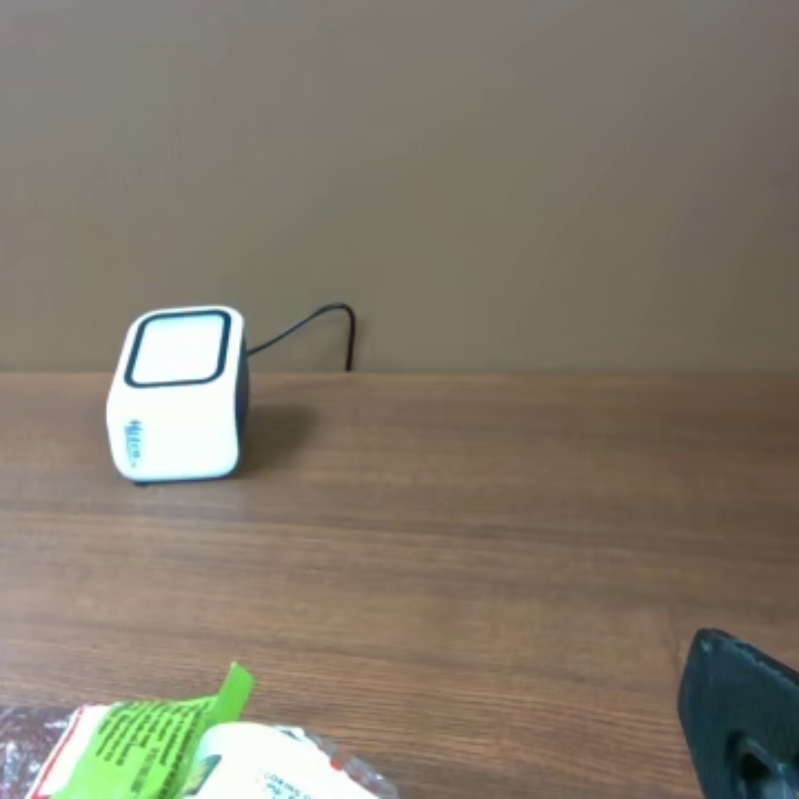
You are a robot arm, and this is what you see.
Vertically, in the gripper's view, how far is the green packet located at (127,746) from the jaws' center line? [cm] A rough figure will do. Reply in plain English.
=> Target offset 16 cm down.
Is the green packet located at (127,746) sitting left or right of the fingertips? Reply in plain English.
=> Left, that's it.
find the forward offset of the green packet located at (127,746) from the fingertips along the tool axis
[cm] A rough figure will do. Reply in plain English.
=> 11 cm along the approach axis.
